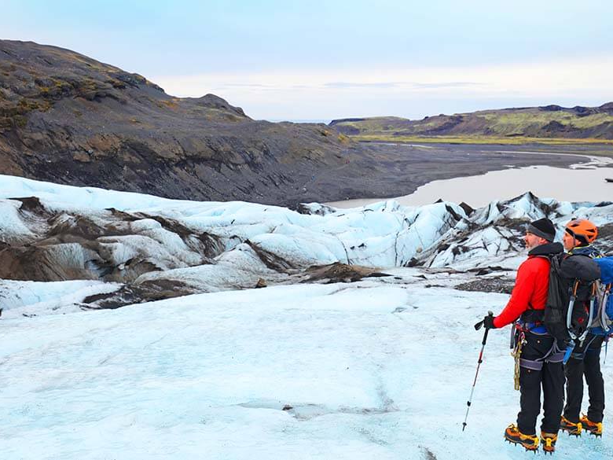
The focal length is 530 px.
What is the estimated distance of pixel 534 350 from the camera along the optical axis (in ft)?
15.7

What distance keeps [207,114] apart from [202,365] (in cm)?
7343

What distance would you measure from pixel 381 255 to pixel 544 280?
2077cm

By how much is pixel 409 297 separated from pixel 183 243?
36.5ft

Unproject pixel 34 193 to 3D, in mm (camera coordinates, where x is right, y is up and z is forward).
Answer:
(-12791, 1737, 25256)

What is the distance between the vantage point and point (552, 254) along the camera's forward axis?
15.3 ft

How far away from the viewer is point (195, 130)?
209 feet

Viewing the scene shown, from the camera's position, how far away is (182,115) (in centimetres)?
7293

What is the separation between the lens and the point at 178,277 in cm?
1682

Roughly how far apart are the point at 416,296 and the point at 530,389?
760 cm

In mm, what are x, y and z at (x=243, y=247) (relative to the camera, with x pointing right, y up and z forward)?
(-2476, -676, 20884)

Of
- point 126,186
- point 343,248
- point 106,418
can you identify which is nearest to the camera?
point 106,418

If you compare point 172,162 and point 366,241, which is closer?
point 366,241

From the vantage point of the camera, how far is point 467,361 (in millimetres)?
7897

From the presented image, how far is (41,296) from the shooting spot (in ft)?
44.8

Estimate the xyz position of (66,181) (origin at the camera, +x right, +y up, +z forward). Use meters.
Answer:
(-22.43, 4.56, 50.16)

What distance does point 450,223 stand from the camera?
2957 cm

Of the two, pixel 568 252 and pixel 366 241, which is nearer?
pixel 568 252

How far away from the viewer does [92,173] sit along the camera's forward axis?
51.8m

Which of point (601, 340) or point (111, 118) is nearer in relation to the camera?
point (601, 340)

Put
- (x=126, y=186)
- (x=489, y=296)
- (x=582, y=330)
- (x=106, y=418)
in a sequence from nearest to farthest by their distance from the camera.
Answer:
(x=582, y=330)
(x=106, y=418)
(x=489, y=296)
(x=126, y=186)

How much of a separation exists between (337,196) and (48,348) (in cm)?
5237

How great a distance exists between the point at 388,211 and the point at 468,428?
26.9m
